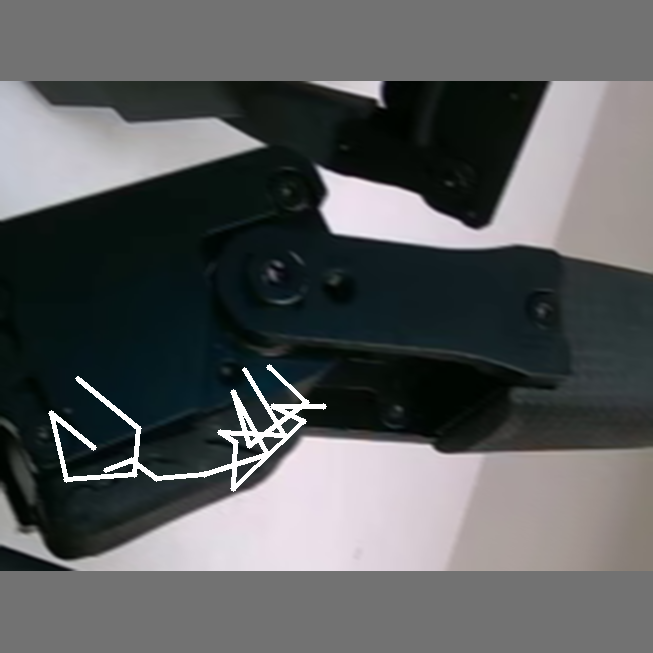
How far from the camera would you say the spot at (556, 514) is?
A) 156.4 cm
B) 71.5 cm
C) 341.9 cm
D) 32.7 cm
B)
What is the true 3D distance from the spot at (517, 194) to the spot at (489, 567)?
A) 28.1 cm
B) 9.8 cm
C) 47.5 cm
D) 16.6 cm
A)
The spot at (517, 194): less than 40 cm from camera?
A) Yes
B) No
B)
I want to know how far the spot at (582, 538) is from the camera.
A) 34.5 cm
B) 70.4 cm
B)
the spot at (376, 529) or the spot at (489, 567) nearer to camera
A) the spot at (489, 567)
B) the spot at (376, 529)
B)
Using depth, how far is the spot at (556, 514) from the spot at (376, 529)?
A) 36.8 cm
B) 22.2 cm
B)
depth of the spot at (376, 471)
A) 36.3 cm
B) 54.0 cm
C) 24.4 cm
B)
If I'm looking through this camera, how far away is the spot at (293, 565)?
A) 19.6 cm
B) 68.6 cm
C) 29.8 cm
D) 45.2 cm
D)
